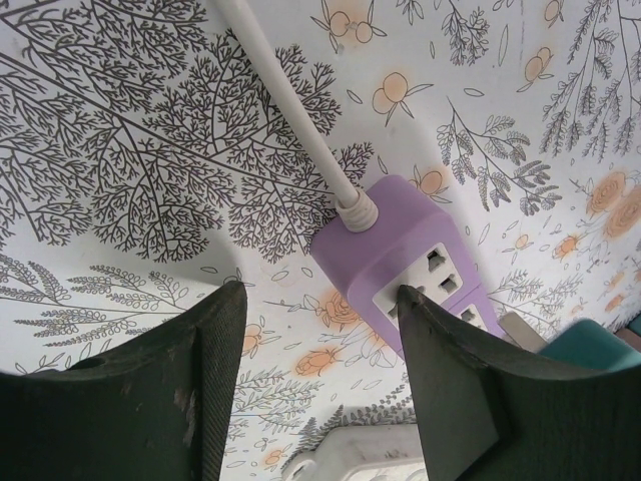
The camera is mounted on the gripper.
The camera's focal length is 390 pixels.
Estimate how far from the lens the surface at (80, 226) is.
11.8 centimetres
Estimate how far from the lens the surface at (490, 209) is.
19.5 centimetres
Estimate how far from the lens the surface at (484, 90) is.
15.4 centimetres
Estimate how far from the lens the surface at (117, 48) is.
9.8 centimetres
Estimate how far from the lens the surface at (567, 80) is.
16.9 centimetres
Estimate how far from the lens the surface at (152, 44) is.
10.1 centimetres
